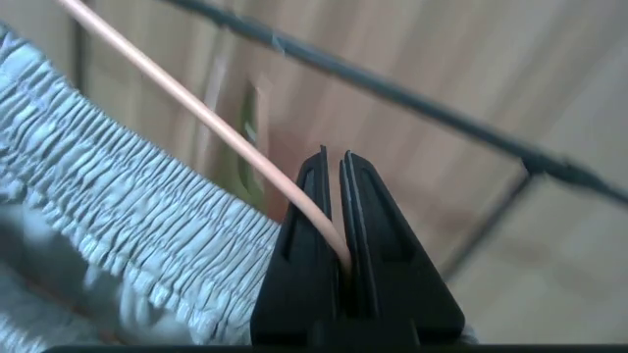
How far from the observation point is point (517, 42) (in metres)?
0.570

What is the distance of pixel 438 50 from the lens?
0.597m

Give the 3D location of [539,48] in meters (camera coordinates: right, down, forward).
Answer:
(0.415, -0.224, 0.570)

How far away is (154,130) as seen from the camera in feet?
2.679

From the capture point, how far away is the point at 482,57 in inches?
23.29

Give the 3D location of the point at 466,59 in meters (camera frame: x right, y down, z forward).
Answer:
(0.296, -0.213, 0.597)

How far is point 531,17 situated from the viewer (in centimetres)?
54.5

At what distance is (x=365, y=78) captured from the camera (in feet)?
1.305

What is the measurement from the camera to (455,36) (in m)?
0.581

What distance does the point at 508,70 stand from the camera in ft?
1.958

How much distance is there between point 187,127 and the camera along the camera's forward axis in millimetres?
797

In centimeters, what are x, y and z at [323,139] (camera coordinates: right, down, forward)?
(3.4, -7.9, 75.0)
